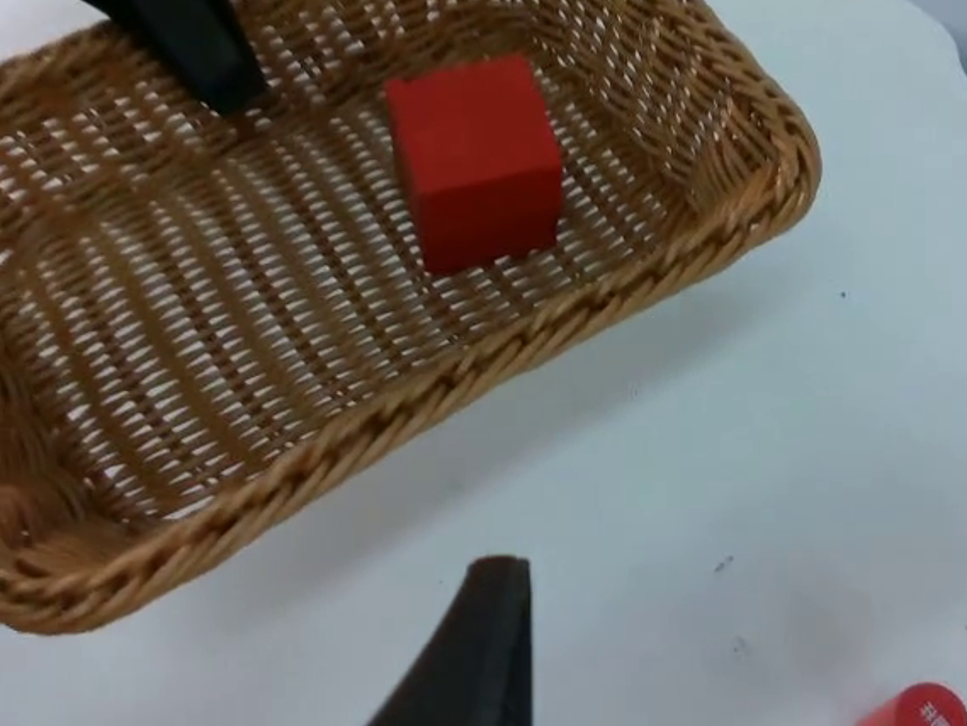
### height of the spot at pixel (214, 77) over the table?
It's 186 mm up.

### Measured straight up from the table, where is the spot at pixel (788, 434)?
Its height is 0 mm.

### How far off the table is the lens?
The camera is at 451 mm.

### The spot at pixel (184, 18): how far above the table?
Its height is 208 mm.

